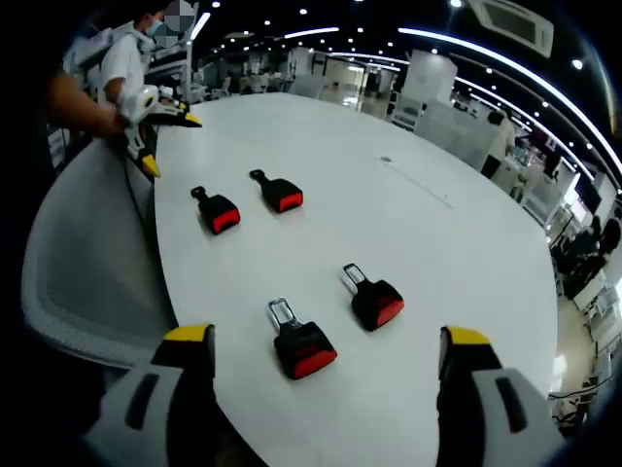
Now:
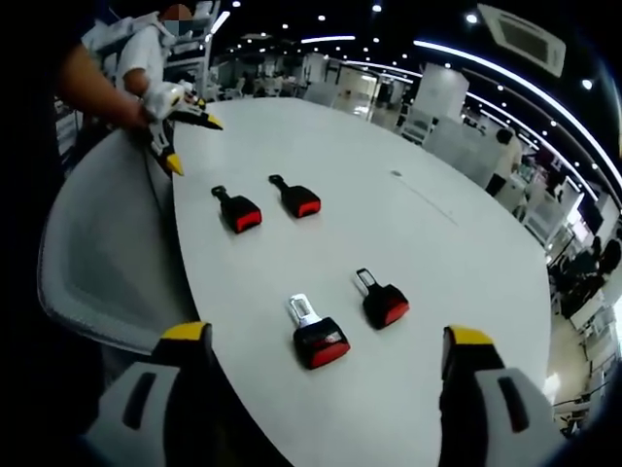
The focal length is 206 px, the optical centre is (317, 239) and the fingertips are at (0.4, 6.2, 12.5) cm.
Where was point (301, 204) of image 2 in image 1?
[282, 198]
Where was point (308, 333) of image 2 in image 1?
[290, 340]
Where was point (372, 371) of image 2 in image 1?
[362, 378]
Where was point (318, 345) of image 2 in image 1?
[301, 353]
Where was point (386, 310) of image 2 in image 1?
[378, 310]
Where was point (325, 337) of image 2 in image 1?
[308, 344]
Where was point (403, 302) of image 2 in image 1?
[397, 299]
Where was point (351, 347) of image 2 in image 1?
[338, 355]
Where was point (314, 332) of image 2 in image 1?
[296, 339]
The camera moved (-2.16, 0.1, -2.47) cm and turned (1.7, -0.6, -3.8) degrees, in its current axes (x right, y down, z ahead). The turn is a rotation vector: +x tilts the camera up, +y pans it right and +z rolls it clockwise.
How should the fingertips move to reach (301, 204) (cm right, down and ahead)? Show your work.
Same point in image 1: (282, 198)
Lens distortion: too large to triangulate
Depth by eye ≈ 34.1 cm
Right of the camera = (x - centre x) * depth / focal length = (301 - 317) * 34.1 / 206 = -2.6 cm
Down from the camera = (y - centre y) * depth / focal length = (204 - 239) * 34.1 / 206 = -5.8 cm
From the fingertips = (right, down, depth) - fingertips = (-2.6, -5.8, 34.1) - (0.4, 6.2, 12.5) = (-3.0, -12.0, 21.6) cm
Would closing now pinch that exact spot? no
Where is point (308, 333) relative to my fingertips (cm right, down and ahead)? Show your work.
Same point in image 1: (290, 340)
Lens distortion: too large to triangulate
Depth by eye ≈ 19.7 cm
Right of the camera ≈ -0.9 cm
Down from the camera ≈ 9.7 cm
From the fingertips = (right, down, depth) - fingertips = (-0.9, 9.7, 19.7) - (0.4, 6.2, 12.5) = (-1.3, 3.5, 7.2) cm
Would closing now pinch that exact spot? no
